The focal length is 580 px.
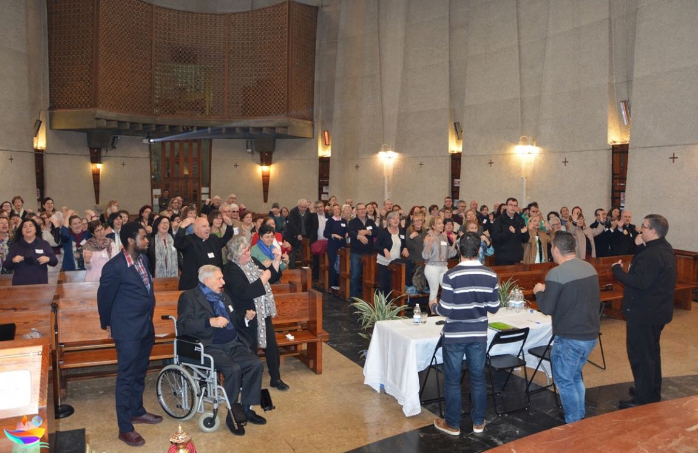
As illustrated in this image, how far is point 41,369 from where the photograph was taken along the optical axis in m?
2.53

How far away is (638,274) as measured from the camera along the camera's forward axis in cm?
471

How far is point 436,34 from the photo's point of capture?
546 inches

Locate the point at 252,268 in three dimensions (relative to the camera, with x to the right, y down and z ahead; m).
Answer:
(-0.85, 0.37, 5.06)

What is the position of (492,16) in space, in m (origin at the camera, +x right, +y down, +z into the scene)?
(3.15, -4.61, 12.71)

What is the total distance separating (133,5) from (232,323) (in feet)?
40.5

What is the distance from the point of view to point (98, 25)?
536 inches

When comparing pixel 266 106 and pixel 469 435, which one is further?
pixel 266 106

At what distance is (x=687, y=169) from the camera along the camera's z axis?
9258 millimetres

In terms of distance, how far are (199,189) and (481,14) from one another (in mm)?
9272

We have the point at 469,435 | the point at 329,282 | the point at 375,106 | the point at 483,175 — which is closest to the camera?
the point at 469,435

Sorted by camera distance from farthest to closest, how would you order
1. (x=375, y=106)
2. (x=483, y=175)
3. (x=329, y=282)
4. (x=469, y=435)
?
(x=375, y=106) → (x=483, y=175) → (x=329, y=282) → (x=469, y=435)

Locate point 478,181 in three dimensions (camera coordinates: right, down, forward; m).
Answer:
(2.93, -1.02, 13.12)

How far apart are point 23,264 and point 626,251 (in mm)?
8458

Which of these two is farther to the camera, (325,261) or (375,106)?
(375,106)

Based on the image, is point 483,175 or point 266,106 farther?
point 266,106

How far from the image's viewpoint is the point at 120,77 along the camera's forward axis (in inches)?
561

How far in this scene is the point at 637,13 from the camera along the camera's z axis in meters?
9.97

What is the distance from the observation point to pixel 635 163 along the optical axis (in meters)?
10.1

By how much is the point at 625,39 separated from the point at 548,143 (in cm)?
233

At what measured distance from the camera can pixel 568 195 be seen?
37.3 feet

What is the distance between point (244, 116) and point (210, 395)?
1203cm

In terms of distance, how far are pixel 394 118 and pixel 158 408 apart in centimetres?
1126
